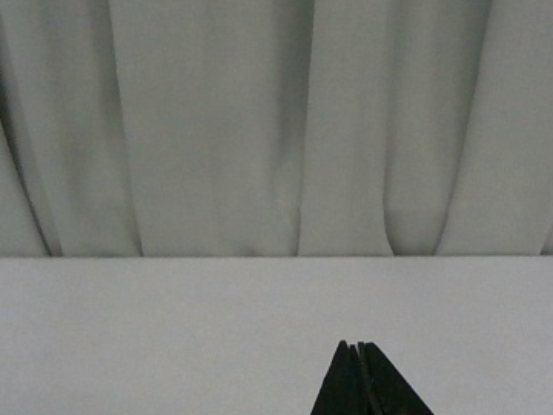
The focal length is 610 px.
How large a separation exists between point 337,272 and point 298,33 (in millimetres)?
211

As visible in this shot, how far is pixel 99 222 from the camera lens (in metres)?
0.549

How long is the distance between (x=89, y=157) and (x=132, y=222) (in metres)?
0.072

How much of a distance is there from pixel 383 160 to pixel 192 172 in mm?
155

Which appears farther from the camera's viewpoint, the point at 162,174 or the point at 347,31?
the point at 162,174

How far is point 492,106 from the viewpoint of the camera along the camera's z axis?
0.447 m

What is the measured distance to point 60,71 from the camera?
46.1 centimetres

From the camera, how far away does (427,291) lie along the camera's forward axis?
1.697 feet

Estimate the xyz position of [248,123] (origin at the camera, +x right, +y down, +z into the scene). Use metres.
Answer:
(-0.022, -0.065, 0.480)

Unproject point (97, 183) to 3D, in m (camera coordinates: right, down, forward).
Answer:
(-0.153, -0.020, 0.525)

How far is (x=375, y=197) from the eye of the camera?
51.2 cm

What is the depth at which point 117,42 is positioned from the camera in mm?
433

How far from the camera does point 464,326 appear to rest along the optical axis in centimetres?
47.9

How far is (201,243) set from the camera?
1.824 feet

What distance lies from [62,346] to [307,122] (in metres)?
0.255

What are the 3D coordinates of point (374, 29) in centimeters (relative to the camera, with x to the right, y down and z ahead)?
(6.7, -12.3, 42.3)

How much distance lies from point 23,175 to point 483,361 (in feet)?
1.323

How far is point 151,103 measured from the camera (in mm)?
463

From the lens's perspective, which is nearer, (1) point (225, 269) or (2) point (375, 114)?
(2) point (375, 114)

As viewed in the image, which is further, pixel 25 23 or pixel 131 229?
pixel 131 229

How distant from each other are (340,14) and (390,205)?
0.573 ft
